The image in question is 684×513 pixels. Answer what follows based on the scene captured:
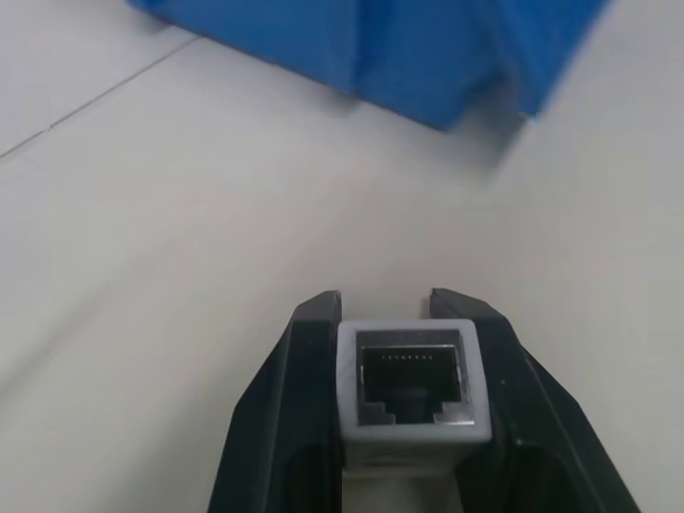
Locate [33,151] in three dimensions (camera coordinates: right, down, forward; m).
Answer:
(-0.090, -0.031, 0.134)

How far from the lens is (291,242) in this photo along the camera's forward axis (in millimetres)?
113

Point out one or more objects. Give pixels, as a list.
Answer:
- pale table (152,249)

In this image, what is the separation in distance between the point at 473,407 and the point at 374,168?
8.1 cm

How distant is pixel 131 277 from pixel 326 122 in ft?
0.235

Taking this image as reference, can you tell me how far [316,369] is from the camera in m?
0.066

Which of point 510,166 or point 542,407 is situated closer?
point 542,407

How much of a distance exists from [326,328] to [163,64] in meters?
0.126

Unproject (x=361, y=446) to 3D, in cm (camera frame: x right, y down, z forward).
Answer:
(0.3, 2.7, 6.6)

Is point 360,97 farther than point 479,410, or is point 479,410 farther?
point 360,97

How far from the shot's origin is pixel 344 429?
0.063m

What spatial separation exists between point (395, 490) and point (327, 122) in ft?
0.337

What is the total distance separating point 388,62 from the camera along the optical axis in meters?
0.121

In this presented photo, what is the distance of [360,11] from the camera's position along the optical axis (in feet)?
0.355

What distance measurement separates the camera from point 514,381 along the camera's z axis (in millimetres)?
64

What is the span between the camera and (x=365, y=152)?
0.437 ft

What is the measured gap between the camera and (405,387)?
6.8 cm
